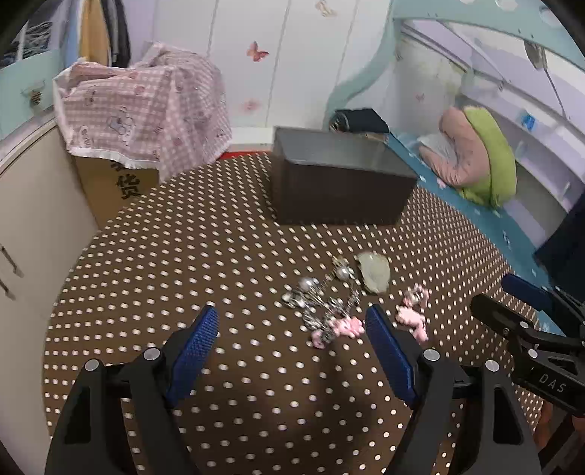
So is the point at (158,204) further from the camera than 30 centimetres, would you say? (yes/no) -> no
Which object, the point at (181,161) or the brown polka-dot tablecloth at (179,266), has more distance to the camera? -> The point at (181,161) is deeper.
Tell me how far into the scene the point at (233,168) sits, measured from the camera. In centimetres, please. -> Somewhere near 29.7 centimetres.
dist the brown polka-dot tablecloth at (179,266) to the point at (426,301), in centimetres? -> Around 21.2 centimetres.
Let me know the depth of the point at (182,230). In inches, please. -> 8.0 inches or so.
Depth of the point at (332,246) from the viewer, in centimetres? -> It's 21.7 centimetres away.
